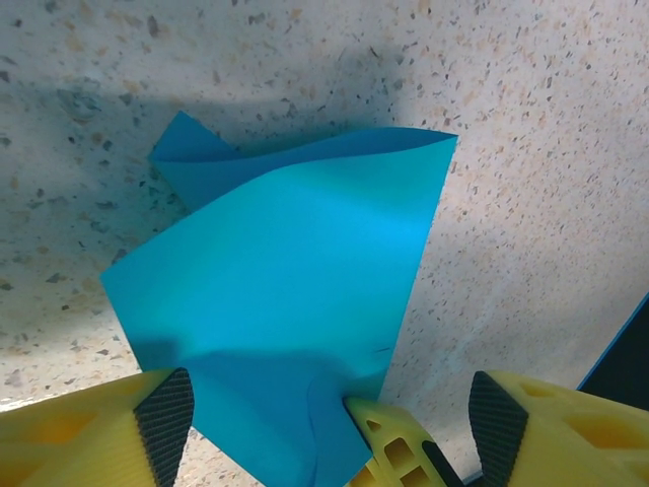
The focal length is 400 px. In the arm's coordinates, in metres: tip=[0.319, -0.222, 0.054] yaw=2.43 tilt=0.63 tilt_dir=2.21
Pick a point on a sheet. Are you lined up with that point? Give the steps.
Sheet: pixel (294, 294)
Going straight down, the gripper lands at: (263, 307)
Offset right in the picture ≈ 0.011 m
Offset up in the picture ≈ -0.001 m
Picture right, in the arm's axes = (cos(yaw), sin(yaw)) = (cos(2.43), sin(2.43)) = (-0.757, 0.653)
Picture up, in the arm's axes = (-sin(yaw), cos(yaw)) = (-0.653, -0.757)
Move = offset right × picture right + offset up × picture up = 0.011 × (-0.757, 0.653) + (-0.001) × (-0.653, -0.757) = (-0.008, 0.008) m
Goal = tip + move = (0.319, -0.222) + (-0.008, 0.008) = (0.311, -0.214) m
Distance to move = √((-0.008)² + 0.008²) = 0.011 m
Lined up (within 0.02 m)? 0.011 < 0.02, so yes
